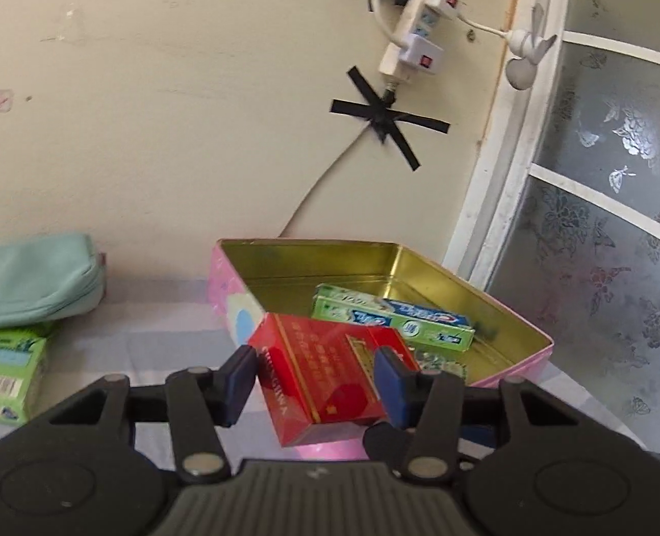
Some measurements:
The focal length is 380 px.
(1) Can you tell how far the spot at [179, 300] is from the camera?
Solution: 43 centimeters
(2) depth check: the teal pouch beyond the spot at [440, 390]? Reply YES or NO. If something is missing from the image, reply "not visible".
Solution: YES
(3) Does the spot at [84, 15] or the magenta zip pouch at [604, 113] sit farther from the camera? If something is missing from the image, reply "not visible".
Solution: not visible
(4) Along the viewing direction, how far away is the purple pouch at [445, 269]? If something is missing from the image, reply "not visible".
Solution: not visible
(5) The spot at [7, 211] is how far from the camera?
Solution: 33 centimeters
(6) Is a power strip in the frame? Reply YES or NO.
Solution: YES
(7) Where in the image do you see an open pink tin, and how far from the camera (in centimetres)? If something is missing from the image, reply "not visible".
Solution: [508, 315], 44 centimeters
